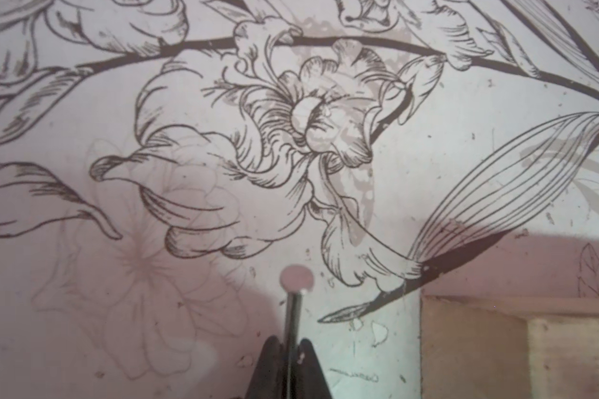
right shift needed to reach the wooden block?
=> Yes.
